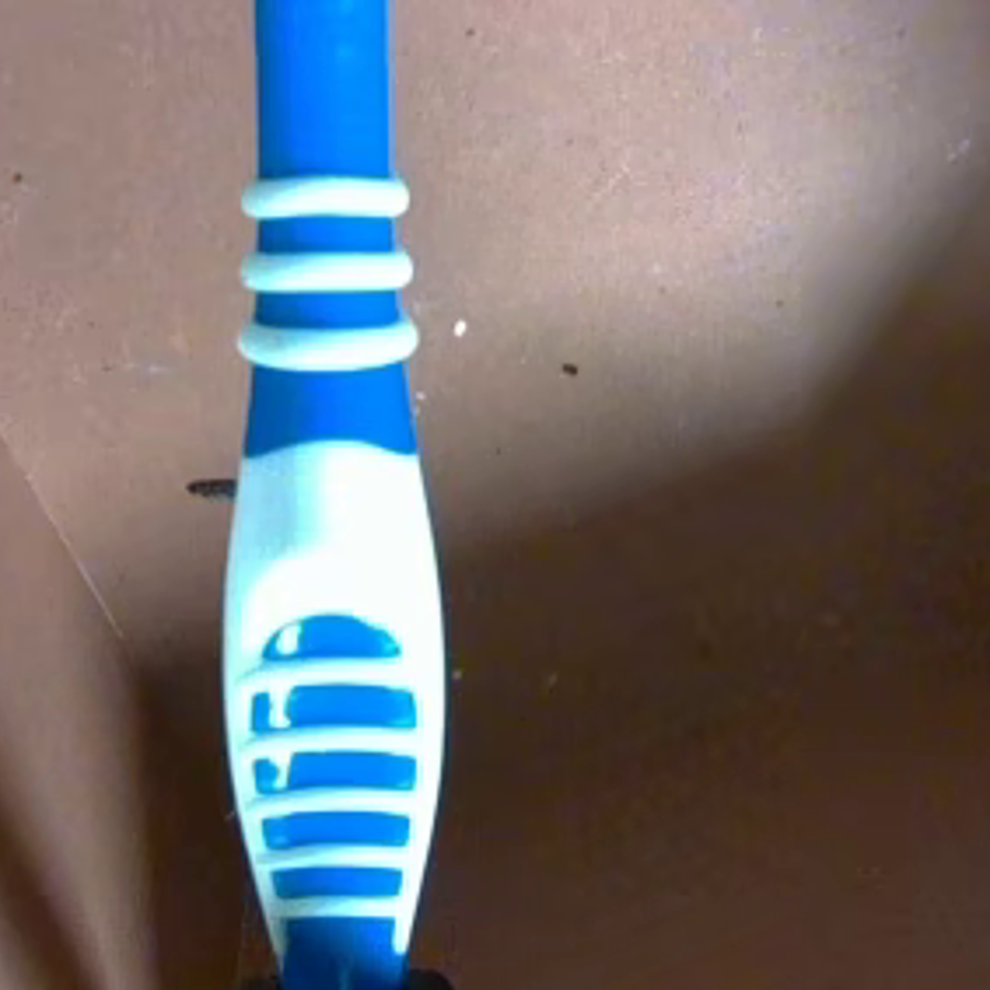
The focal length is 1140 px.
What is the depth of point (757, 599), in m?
0.180
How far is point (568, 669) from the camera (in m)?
0.187
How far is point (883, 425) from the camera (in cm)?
16.4
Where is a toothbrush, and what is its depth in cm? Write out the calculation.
Location: (334, 652)
Edge pixels: (225, 629), (439, 629)
Size in the image = 439 − 225 = 214 px
Real size ≈ 1.4 cm
Distance = focal length × real size / size in the image = 1140 × 1.4 / 214 = 7.5 cm
